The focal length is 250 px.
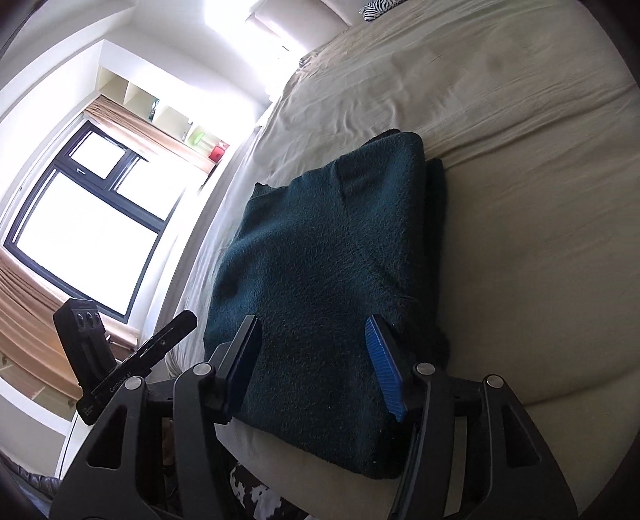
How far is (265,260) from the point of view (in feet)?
0.750

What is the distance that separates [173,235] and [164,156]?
802 millimetres

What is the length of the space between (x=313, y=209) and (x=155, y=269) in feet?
6.843

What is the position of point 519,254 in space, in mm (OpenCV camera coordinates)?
(112, -1, 100)

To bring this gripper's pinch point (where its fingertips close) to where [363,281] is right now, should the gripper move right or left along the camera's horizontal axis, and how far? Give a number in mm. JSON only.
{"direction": "right", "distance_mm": 27}

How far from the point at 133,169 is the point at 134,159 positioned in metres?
0.116

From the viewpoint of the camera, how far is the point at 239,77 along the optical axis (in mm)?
1748

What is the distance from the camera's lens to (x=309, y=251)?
0.637ft

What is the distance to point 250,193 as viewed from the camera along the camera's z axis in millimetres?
490

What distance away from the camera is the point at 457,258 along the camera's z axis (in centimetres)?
13.0

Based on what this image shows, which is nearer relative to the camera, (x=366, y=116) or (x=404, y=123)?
(x=404, y=123)

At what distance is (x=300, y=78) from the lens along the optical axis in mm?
1095

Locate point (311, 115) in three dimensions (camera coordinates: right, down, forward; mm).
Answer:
(-5, -315, 492)

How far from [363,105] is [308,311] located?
1.108ft

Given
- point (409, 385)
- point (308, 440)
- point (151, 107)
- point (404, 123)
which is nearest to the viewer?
point (409, 385)

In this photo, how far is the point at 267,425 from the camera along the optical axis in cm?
13.3

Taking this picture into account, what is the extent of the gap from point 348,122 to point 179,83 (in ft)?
6.654

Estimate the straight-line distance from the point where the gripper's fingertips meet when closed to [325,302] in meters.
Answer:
0.026

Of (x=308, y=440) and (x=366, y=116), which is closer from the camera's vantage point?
(x=308, y=440)

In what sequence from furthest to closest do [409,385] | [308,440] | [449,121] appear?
[449,121] > [308,440] > [409,385]

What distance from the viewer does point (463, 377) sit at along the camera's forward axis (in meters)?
0.096

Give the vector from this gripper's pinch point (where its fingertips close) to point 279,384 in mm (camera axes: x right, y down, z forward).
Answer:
(-23, 47, 15)

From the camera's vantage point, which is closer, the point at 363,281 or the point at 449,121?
the point at 363,281

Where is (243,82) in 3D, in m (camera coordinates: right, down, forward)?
(-0.649, -1.593, 1.792)

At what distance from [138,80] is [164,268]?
1757mm

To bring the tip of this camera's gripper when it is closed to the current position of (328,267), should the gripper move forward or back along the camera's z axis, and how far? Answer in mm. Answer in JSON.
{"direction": "forward", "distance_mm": 41}

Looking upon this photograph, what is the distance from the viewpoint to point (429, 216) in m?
0.157
